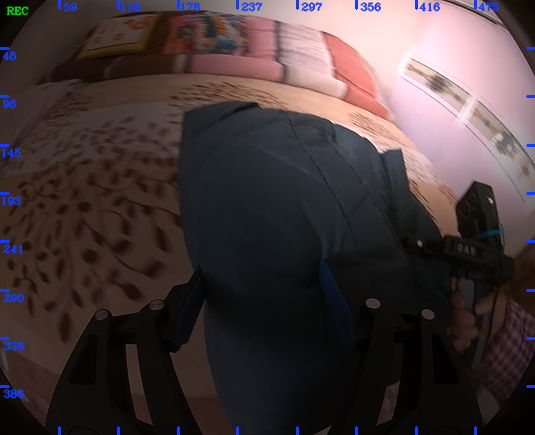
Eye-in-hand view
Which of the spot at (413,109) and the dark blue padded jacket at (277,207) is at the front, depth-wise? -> the dark blue padded jacket at (277,207)
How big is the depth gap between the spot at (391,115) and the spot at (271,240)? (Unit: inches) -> 32.9 inches
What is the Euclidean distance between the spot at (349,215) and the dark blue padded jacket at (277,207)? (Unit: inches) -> 1.9 inches
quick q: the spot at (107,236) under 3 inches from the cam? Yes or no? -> no
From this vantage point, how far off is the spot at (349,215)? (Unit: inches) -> 4.9 inches
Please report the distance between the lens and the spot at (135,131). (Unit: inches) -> 12.4 inches
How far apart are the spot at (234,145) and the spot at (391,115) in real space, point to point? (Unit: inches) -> 48.9 inches
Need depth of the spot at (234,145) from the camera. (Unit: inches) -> 6.0 inches
